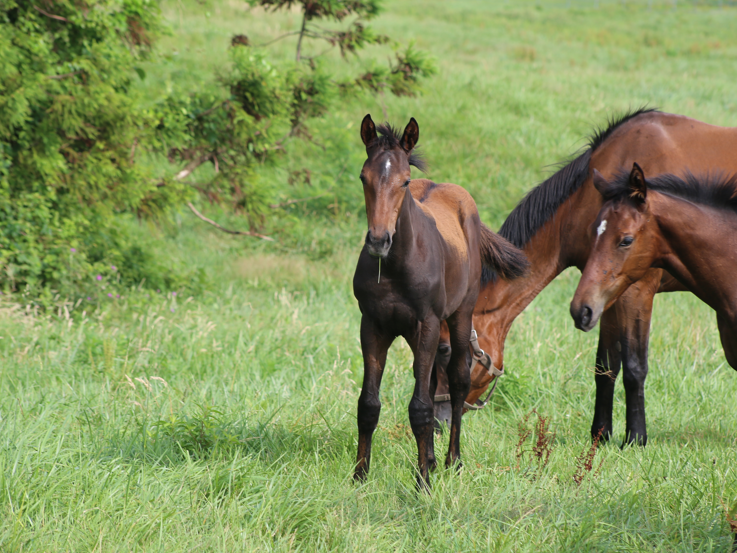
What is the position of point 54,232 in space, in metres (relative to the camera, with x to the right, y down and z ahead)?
(-3.00, -0.42, 13.29)

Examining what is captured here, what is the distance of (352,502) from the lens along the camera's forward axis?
21.9 feet

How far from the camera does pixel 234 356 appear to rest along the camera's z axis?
1071 cm

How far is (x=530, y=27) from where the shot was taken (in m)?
59.8

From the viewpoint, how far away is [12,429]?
7258 mm

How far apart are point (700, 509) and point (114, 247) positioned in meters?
9.78

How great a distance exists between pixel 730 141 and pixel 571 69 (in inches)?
1260

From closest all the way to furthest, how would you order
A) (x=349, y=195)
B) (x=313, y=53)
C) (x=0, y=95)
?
1. (x=0, y=95)
2. (x=349, y=195)
3. (x=313, y=53)

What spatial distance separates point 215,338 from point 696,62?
36699 millimetres

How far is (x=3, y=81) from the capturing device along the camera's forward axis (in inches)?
479

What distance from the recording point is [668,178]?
6433mm

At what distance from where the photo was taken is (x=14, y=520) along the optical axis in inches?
228

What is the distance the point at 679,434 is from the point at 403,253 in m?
3.27

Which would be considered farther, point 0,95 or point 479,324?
point 0,95

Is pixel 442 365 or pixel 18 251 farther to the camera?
pixel 18 251

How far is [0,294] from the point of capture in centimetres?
1221

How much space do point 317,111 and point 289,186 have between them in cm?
995

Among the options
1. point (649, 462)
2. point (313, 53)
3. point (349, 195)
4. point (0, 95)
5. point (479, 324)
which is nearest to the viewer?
point (649, 462)

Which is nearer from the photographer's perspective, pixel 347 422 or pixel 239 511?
pixel 239 511

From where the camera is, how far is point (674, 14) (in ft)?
238

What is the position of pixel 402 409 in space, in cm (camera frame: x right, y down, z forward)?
(23, 90, 943)

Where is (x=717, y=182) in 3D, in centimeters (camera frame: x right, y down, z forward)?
(163, -44, 643)

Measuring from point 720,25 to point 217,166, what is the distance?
5350 cm
